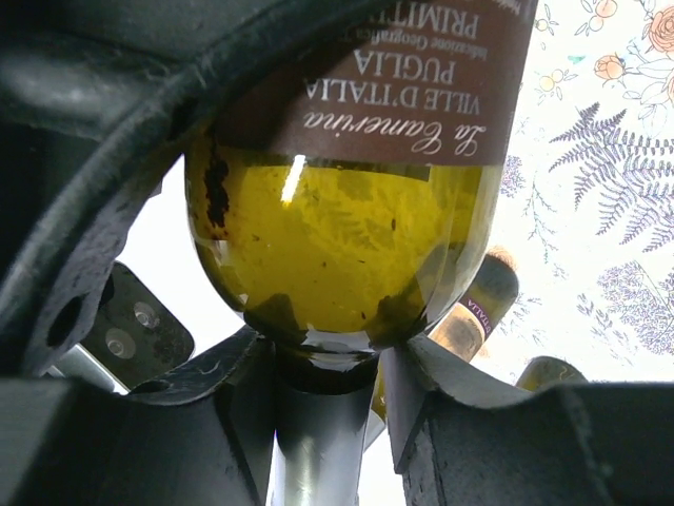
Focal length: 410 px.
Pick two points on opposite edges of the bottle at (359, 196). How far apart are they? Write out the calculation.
Actual size ≈ 8.0 cm
Opposite edges: (226, 301), (521, 71)
Size in the image = √((521 − 226)² + (301 − 71)²) = 374 px
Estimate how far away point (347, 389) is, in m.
0.11
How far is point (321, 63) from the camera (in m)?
0.06
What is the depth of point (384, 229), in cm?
8.0
